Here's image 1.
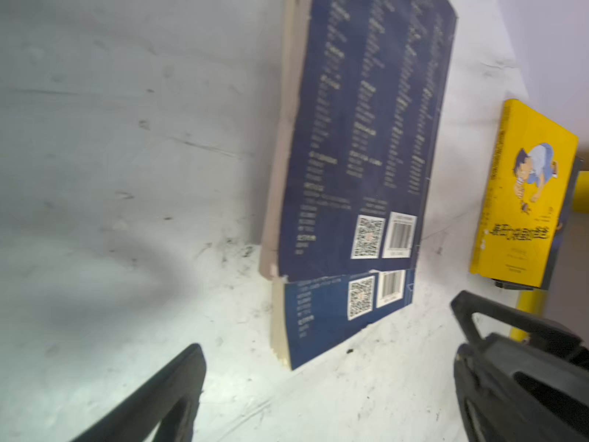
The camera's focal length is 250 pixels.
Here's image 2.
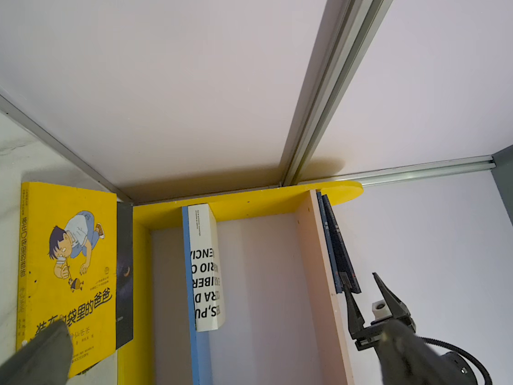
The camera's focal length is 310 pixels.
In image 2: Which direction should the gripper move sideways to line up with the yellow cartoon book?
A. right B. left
B
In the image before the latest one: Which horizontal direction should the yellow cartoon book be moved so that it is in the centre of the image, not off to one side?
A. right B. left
B
